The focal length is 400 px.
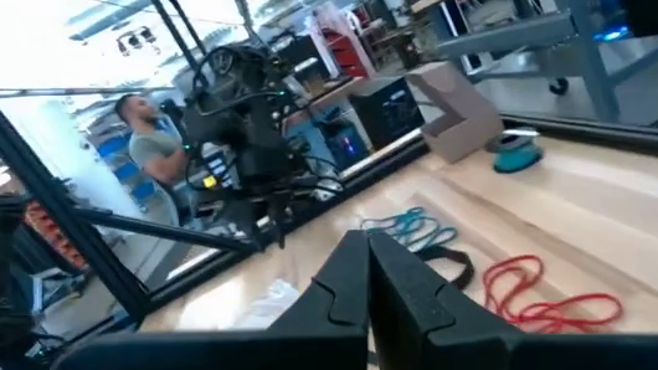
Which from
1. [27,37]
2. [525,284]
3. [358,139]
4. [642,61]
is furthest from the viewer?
[27,37]

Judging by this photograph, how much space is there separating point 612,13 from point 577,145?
2.63 metres

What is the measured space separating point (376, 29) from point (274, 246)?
166.57 inches

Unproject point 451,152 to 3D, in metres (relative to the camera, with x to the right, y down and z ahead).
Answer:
(0.199, -0.054, 0.650)

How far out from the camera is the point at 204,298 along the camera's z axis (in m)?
0.70

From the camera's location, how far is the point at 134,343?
0.04 m

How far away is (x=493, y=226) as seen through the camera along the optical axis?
0.44 metres

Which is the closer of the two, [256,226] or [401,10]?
[256,226]

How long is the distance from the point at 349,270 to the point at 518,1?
299.1 centimetres

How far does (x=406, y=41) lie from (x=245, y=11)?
5.958 feet

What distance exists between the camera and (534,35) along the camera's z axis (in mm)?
1642

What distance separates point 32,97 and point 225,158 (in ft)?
15.02

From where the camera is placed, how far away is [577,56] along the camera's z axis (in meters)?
1.52

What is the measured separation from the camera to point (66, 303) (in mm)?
3348

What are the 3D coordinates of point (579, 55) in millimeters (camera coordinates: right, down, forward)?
(962, -499, 1510)

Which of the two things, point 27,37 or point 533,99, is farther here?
point 27,37

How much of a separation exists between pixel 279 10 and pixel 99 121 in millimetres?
2238

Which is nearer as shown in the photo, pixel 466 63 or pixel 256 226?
pixel 256 226

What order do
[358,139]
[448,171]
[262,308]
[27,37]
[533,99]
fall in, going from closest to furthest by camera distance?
[262,308] < [448,171] < [358,139] < [533,99] < [27,37]

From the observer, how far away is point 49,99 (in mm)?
4135

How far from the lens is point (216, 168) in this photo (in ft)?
1.84

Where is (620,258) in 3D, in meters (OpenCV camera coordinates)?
(0.232, 0.059, 0.314)

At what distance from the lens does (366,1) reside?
439.8cm
